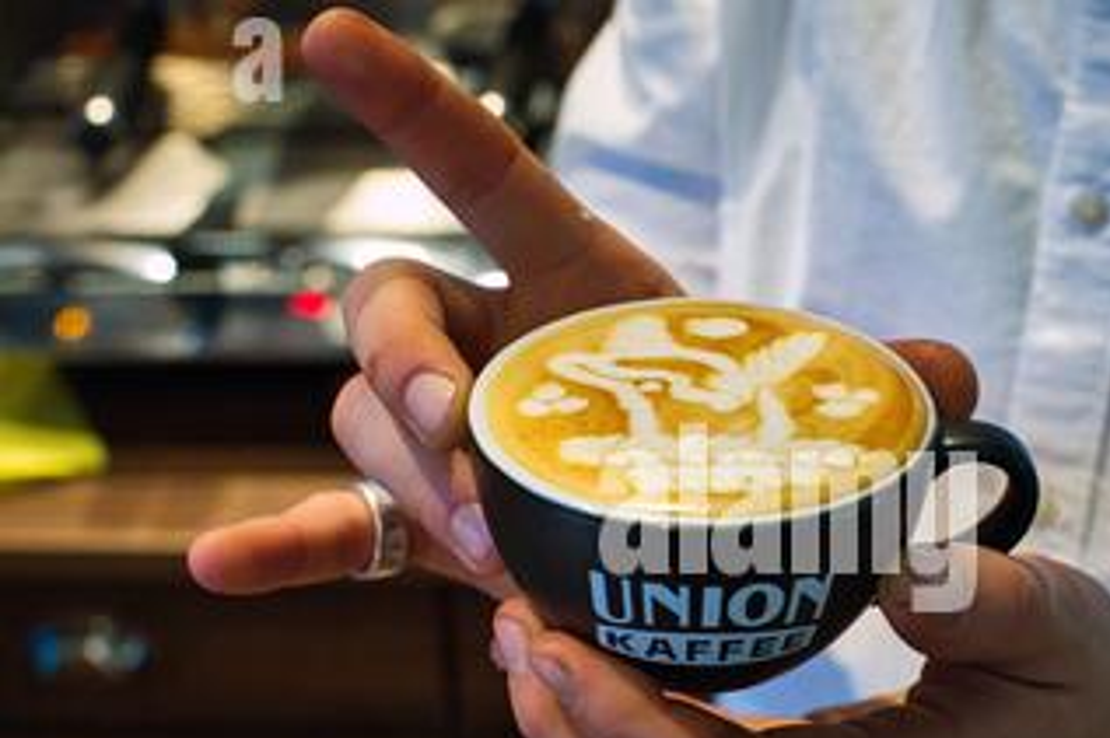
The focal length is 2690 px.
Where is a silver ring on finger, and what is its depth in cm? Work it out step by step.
Position in the image: (383, 533)
Opposite edges: (372, 480), (386, 578)
Span in the image = √((386 − 372)² + (578 − 480)²) = 99 px
Physical span ≈ 2.3 cm
Distance = focal length × physical span ÷ span in the image = 2690 × 2.3 ÷ 99 = 62.5 cm
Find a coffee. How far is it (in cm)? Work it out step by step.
Position in the image: (716, 480)
Opposite edges: (477, 473), (1038, 487)
Span in the image = √((1038 − 477)² + (487 − 473)²) = 561 px
Physical span ≈ 10.9 cm
Distance = focal length × physical span ÷ span in the image = 2690 × 10.9 ÷ 561 = 52.3 cm
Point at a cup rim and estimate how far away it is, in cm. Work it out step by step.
Position in the image: (674, 515)
Opposite edges: (467, 421), (940, 421)
Span in the image = 940 − 467 = 473 px
Physical span ≈ 9.4 cm
Distance = focal length × physical span ÷ span in the image = 2690 × 9.4 ÷ 473 = 53.5 cm
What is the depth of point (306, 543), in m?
0.609
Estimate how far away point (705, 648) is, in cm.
52.2
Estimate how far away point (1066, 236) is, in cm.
68.8
